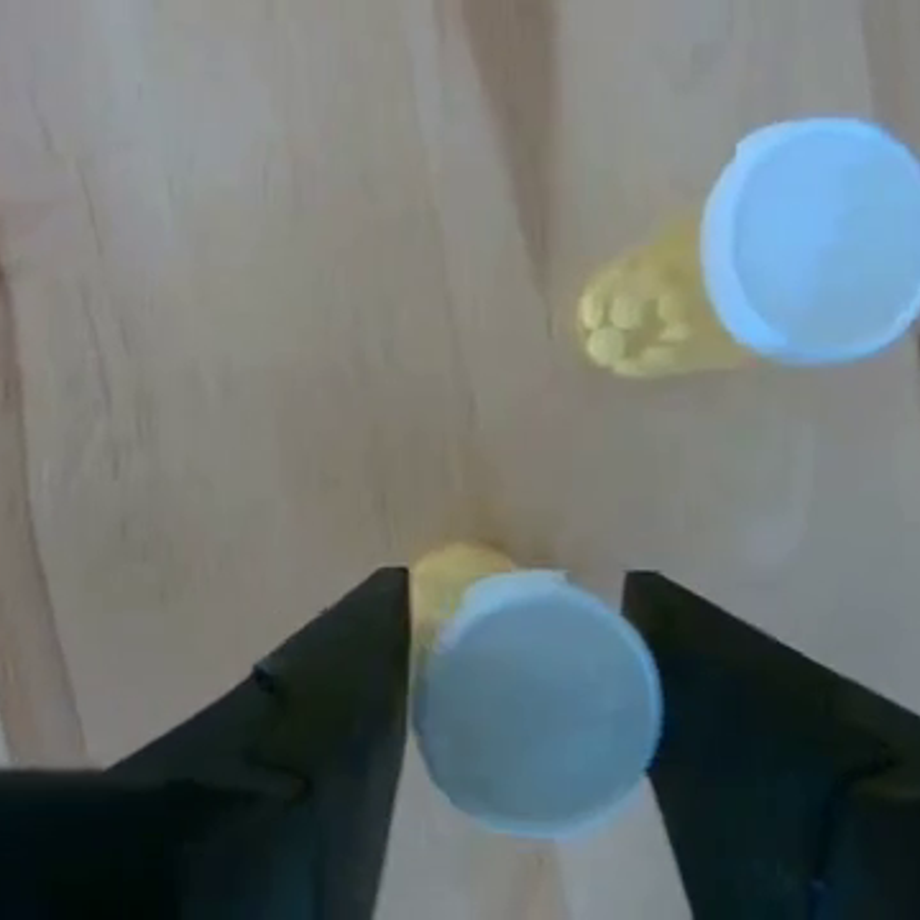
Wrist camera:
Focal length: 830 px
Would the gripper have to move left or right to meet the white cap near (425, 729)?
That's left.
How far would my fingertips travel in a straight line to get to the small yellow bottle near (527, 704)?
2.7cm away.
